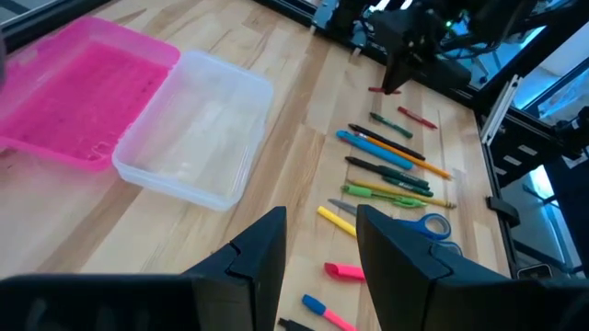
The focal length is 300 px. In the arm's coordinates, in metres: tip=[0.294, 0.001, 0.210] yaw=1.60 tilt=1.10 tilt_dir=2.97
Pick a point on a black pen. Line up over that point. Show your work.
Black pen: at (356, 128)
Going straight down, the gripper lands: below the picture
Error right in the picture ~ 0.165 m
Error up in the picture ~ 0.316 m
Picture right, in the arm's axes = (cos(yaw), sin(yaw)) = (cos(1.60), sin(1.60)) = (-0.029, 1.000)
Picture up, in the arm's axes = (-sin(yaw), cos(yaw)) = (-1.000, -0.029)
Move = error right * picture right + error up * picture up = 0.165 * (-0.029, 1.000) + 0.316 * (-1.000, -0.029) = (-0.321, 0.156) m
Target = tip + move = (0.294, 0.001) + (-0.321, 0.156) = (-0.027, 0.157) m
Distance to move = sqrt((-0.321)**2 + 0.156**2) = 0.357 m
Lined up to begin with (within 0.02 m)? 0.357 >= 0.02, so no
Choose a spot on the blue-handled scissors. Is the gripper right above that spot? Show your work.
Blue-handled scissors: at (444, 234)
Going straight down, the gripper lands: below the picture
Error right in the picture ~ 0.283 m
Error up in the picture ~ 0.145 m
Picture right, in the arm's axes = (cos(yaw), sin(yaw)) = (cos(1.60), sin(1.60)) = (-0.029, 1.000)
Picture up, in the arm's axes = (-sin(yaw), cos(yaw)) = (-1.000, -0.029)
Move = error right * picture right + error up * picture up = 0.283 * (-0.029, 1.000) + 0.145 * (-1.000, -0.029) = (-0.153, 0.279) m
Target = tip + move = (0.294, 0.001) + (-0.153, 0.279) = (0.141, 0.280) m
Distance to move = sqrt((-0.153)**2 + 0.279**2) = 0.318 m
Lined up (within 0.02 m)? 0.318 >= 0.02, so no
